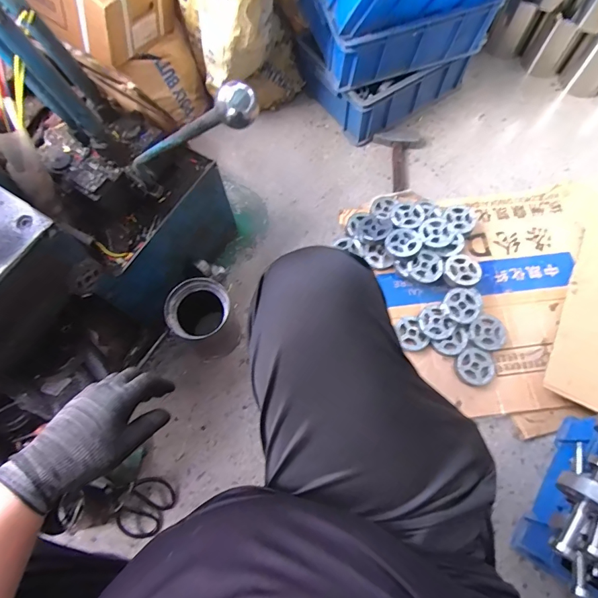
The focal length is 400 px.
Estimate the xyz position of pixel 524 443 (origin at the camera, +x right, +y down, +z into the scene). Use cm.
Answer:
(46.5, 29.7, 82.7)

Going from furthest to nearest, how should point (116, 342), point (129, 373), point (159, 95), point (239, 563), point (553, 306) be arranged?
point (159, 95) > point (553, 306) > point (116, 342) > point (129, 373) > point (239, 563)

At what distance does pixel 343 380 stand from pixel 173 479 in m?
0.60

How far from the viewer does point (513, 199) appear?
1.02 meters

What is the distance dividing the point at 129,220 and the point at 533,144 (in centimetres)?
123.6

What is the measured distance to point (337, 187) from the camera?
1.06 meters

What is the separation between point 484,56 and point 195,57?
0.85m

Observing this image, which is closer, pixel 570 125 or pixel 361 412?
pixel 361 412

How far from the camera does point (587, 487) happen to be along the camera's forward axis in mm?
538

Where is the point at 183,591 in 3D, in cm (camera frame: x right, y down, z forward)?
(-8.2, 20.8, 28.5)

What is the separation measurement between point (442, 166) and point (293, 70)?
1.605ft

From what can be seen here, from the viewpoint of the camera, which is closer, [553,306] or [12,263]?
[12,263]

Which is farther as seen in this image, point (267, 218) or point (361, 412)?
point (267, 218)

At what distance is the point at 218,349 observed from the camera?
0.90 metres

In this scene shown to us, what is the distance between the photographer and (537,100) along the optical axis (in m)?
1.19

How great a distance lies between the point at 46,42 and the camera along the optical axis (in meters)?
0.54

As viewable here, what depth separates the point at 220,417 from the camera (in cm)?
84.7

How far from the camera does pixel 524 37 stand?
1.16m

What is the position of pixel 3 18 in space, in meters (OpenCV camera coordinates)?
(-0.343, -0.326, 0.465)

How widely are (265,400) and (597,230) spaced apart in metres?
0.98

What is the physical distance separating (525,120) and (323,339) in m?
1.22

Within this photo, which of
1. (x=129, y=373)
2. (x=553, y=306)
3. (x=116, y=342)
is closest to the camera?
(x=129, y=373)

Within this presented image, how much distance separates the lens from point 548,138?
1256 mm
